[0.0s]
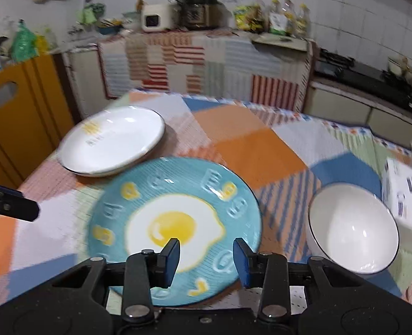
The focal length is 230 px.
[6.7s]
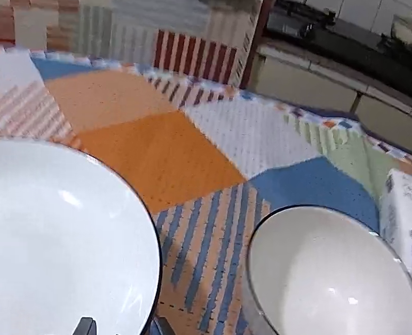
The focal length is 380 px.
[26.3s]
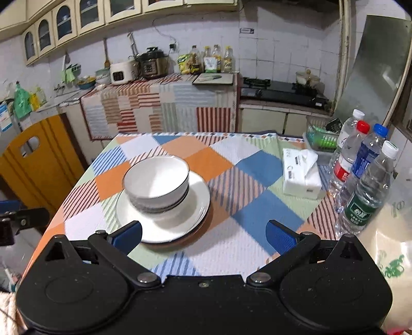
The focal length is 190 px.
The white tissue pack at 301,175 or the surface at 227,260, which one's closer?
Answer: surface at 227,260
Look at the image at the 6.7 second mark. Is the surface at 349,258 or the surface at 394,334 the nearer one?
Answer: surface at 394,334
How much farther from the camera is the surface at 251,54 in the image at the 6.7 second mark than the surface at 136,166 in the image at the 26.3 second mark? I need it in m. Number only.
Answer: 0.830
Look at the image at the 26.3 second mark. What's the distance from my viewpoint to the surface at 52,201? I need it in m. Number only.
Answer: 0.596
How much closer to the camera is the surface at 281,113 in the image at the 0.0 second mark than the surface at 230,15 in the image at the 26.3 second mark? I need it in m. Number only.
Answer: 0.664
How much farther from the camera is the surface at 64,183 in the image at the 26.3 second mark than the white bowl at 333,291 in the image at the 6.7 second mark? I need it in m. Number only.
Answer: 0.405
